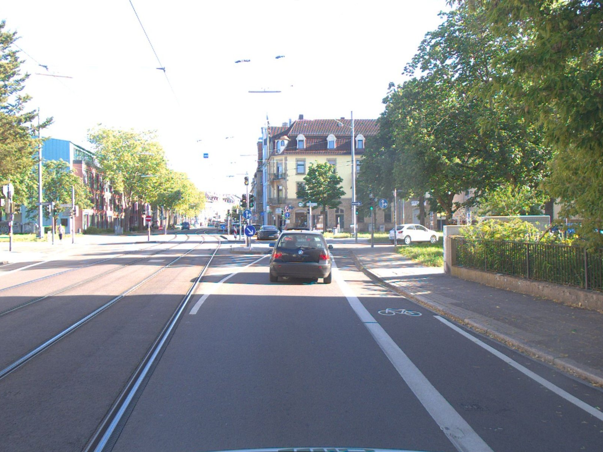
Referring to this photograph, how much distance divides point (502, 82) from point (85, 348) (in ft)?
20.8

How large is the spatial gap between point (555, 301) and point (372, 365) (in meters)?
6.21

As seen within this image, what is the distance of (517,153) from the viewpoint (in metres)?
23.0

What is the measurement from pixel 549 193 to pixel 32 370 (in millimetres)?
9646

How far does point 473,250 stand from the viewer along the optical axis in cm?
1622

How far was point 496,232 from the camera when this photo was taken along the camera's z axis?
1516 centimetres

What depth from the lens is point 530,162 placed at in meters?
23.7

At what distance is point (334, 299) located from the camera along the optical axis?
12959 mm

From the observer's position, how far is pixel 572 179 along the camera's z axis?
39.1 feet

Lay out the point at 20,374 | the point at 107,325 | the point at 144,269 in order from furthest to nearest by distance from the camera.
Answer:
1. the point at 144,269
2. the point at 107,325
3. the point at 20,374

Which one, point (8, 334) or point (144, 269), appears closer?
point (8, 334)

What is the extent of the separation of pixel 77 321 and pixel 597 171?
8.82 meters

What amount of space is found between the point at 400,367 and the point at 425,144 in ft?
59.9

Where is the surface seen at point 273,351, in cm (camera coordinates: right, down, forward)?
(-35, 147, 747)

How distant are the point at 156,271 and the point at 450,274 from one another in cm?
952

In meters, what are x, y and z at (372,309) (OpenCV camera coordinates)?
(1.31, 1.49, 11.36)

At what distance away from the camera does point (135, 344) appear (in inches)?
305

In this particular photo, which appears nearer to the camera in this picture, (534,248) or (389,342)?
(389,342)

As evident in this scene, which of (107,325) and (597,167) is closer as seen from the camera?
(107,325)

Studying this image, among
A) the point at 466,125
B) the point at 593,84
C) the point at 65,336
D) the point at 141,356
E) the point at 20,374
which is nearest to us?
the point at 20,374

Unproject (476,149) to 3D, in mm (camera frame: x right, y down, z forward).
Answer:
(8632, -3591, 30017)

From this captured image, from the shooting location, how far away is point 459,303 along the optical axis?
11.9 meters

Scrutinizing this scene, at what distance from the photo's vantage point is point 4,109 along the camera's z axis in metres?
34.0
